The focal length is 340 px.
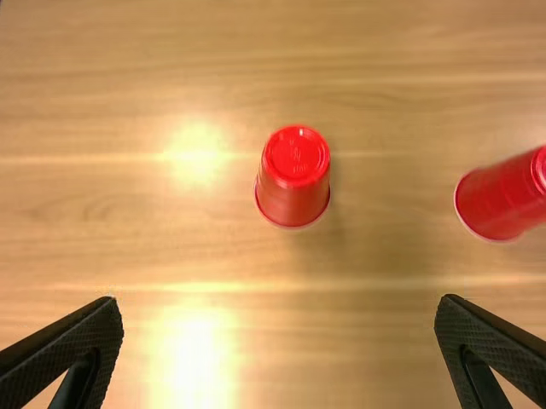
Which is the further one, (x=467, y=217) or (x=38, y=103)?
(x=38, y=103)

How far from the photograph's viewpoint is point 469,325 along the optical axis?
7.0 centimetres

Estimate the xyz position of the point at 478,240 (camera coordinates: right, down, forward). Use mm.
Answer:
(245, 46, 401)

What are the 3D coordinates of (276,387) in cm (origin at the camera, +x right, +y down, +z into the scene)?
(0.1, 19.9, 35.8)

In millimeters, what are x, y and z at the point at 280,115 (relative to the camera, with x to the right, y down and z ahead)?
(6, -116, 443)

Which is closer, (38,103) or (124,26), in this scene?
(38,103)

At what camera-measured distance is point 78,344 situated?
0.066 m

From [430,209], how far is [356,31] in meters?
0.276

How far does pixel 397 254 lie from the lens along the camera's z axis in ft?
1.299

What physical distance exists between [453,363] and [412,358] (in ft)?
1.111

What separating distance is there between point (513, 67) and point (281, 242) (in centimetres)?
41.0

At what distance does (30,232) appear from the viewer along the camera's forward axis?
0.401 m

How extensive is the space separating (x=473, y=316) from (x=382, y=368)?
1.114ft

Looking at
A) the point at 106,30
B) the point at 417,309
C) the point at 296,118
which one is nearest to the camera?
the point at 417,309

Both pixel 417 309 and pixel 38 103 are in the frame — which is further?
pixel 38 103

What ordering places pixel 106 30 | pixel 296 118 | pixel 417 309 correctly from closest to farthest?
pixel 417 309
pixel 296 118
pixel 106 30

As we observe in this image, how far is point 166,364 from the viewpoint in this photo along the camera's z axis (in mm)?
363

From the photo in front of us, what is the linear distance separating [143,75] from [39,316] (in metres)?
0.329

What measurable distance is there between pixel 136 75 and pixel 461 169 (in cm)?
45.2

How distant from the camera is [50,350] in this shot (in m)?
0.062

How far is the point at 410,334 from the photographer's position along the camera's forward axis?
1.221 feet

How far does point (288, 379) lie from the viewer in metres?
0.359

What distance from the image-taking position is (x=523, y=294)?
38.4 centimetres
